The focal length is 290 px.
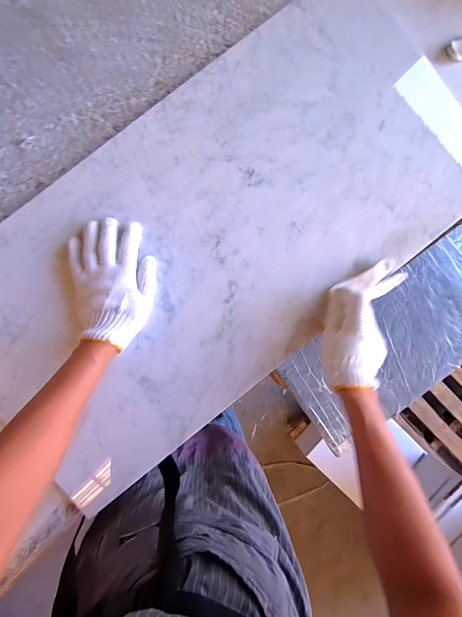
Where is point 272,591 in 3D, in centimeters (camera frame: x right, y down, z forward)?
(4.5, 33.7, 37.6)

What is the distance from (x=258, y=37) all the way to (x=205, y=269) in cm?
33.9

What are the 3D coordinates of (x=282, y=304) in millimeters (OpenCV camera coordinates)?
(71, -8, 434)

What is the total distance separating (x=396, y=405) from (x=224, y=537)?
17.67 inches

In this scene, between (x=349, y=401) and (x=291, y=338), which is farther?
(x=291, y=338)

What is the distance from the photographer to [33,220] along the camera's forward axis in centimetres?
37.2

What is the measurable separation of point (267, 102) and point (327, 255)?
236mm

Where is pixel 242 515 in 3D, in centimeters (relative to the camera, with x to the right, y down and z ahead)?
(1.4, 34.3, 51.1)

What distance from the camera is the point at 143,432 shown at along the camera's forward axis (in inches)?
16.65

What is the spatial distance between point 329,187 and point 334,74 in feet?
0.53

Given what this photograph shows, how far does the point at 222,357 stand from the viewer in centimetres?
42.4

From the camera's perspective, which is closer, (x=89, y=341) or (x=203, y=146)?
(x=89, y=341)

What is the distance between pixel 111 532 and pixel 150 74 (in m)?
0.68

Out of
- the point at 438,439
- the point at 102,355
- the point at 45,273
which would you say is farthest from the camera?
the point at 438,439

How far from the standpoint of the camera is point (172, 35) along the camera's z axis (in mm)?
395

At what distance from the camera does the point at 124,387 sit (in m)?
0.41

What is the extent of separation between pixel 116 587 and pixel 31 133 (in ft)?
1.94

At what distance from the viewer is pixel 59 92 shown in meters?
0.38

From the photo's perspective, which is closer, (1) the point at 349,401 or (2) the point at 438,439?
(1) the point at 349,401

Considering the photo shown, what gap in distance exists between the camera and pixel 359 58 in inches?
16.48

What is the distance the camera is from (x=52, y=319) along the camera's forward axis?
1.261 feet

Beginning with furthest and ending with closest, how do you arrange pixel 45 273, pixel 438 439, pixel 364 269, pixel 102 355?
pixel 438 439, pixel 364 269, pixel 45 273, pixel 102 355

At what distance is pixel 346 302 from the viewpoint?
1.353 feet
